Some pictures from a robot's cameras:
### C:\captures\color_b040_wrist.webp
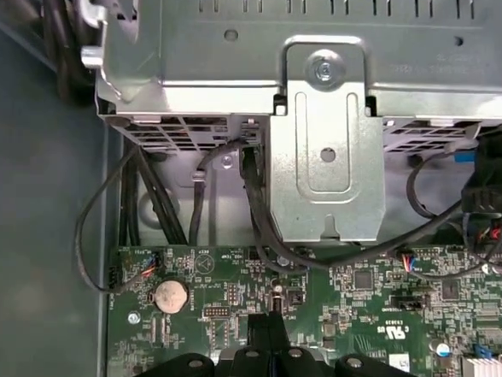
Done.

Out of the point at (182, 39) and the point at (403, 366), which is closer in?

The point at (182, 39)

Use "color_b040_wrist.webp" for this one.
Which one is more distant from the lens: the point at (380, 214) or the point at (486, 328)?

The point at (486, 328)

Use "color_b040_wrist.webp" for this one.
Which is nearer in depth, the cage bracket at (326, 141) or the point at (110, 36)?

The point at (110, 36)

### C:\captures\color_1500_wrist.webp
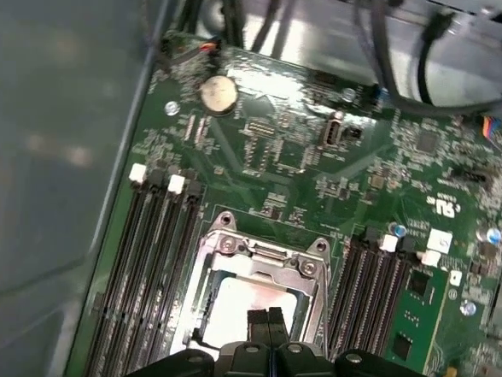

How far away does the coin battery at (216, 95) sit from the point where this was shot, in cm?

18.6 cm

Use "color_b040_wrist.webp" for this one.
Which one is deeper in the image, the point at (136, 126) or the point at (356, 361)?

The point at (136, 126)

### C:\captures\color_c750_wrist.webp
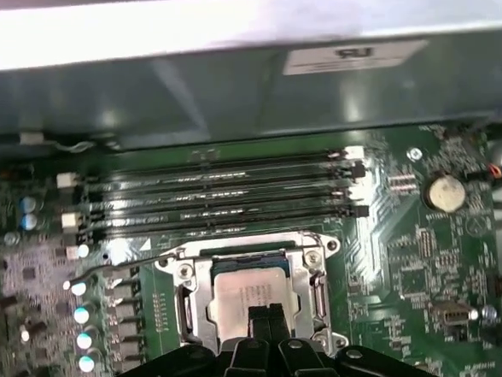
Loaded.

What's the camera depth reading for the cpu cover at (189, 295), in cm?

18.2 cm

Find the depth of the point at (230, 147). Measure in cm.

18.7 cm

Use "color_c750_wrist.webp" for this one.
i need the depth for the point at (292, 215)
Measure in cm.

18.8 cm

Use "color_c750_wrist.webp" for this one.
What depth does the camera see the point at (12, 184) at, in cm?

18.3 cm

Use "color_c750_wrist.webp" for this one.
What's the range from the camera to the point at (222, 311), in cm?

18.1 cm

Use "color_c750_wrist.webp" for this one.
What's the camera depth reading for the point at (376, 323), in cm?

19.2 cm

